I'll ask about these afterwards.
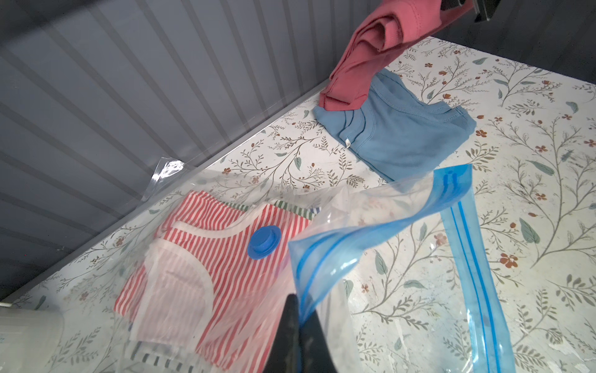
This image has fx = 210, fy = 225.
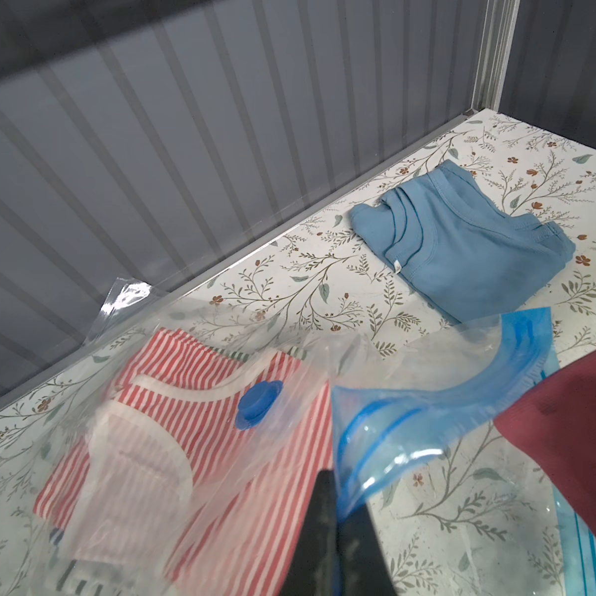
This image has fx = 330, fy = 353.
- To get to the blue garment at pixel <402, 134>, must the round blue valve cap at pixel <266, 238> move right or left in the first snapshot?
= right
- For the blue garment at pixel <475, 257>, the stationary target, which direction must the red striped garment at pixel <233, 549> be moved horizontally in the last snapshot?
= right
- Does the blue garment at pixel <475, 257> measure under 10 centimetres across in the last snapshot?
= no
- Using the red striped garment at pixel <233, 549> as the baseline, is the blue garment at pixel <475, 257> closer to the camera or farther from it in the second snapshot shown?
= farther
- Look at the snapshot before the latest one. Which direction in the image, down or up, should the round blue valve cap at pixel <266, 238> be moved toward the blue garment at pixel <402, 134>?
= up
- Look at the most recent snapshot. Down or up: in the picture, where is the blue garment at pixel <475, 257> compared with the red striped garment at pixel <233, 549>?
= up
